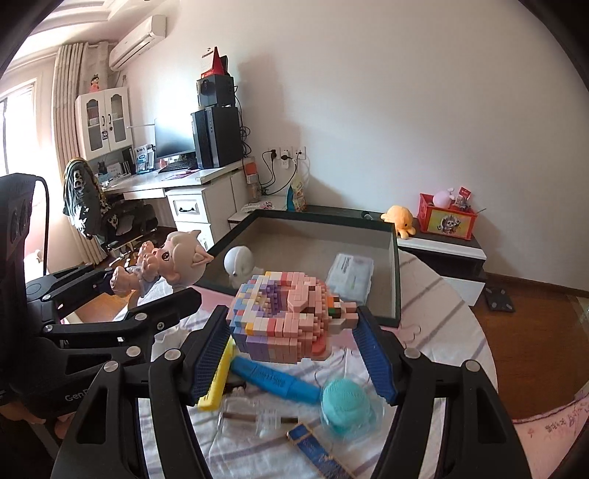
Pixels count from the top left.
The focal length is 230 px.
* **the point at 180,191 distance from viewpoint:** 43.9 in
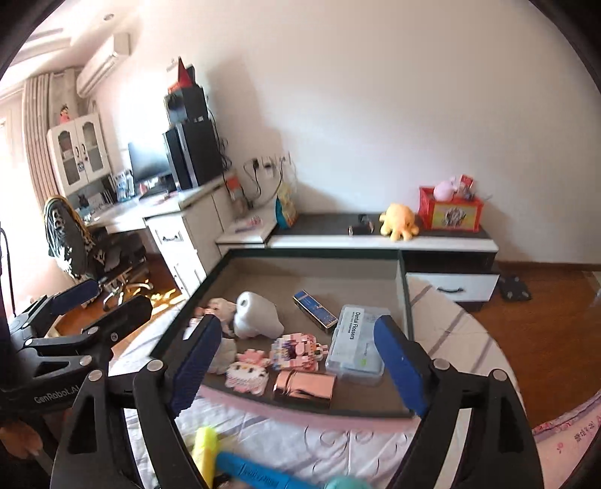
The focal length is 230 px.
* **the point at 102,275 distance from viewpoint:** 50.5 in
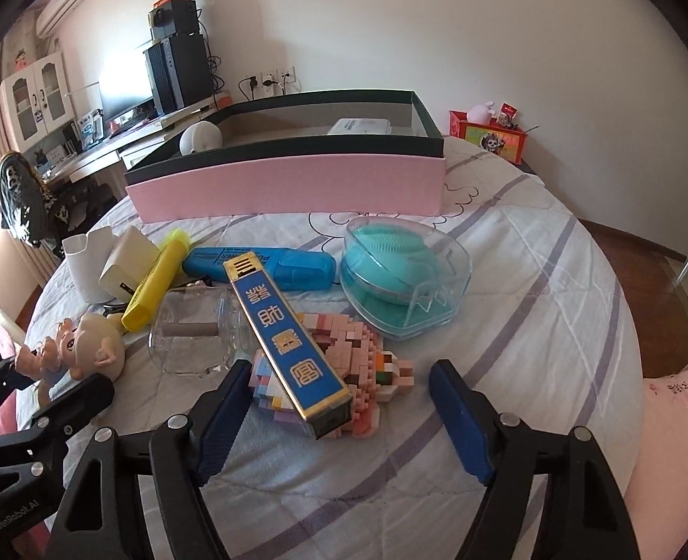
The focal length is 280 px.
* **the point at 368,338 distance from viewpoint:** 4.4 in
